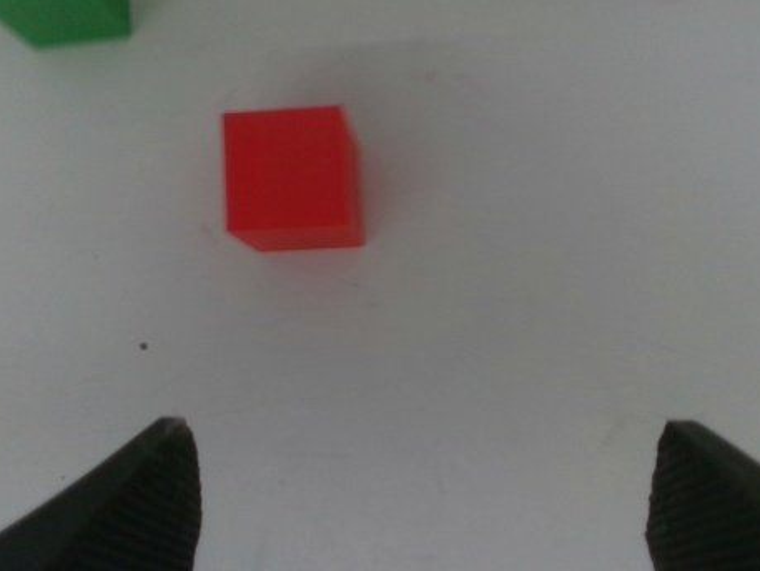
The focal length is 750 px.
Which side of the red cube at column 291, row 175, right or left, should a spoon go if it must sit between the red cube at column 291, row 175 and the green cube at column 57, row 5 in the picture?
left

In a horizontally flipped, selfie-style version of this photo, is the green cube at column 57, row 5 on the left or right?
right

